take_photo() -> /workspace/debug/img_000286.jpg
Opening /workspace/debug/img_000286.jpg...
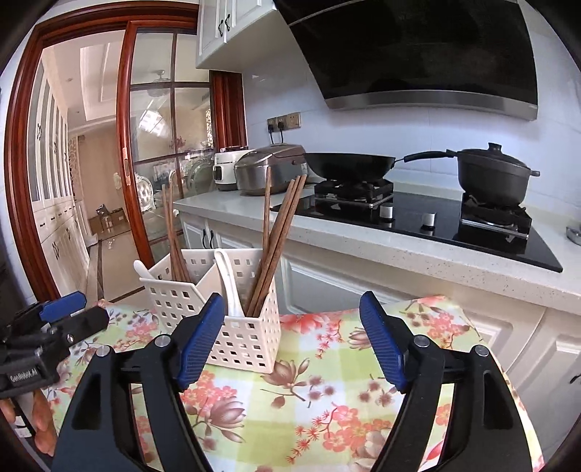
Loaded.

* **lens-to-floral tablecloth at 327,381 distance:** 0.236 metres
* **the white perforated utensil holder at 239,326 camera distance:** 0.218 metres
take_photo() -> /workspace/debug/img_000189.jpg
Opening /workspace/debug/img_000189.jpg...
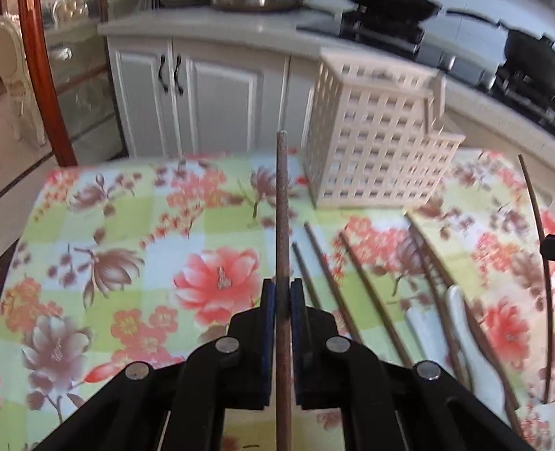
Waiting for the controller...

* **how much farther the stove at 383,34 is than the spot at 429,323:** 0.371 metres
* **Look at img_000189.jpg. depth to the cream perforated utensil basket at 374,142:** 0.243 metres
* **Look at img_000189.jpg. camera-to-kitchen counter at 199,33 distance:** 0.594 metres
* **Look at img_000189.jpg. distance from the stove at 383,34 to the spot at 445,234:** 0.586 metres
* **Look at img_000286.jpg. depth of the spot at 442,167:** 0.706 metres
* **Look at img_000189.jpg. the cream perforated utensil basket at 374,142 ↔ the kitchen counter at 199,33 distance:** 0.603 metres
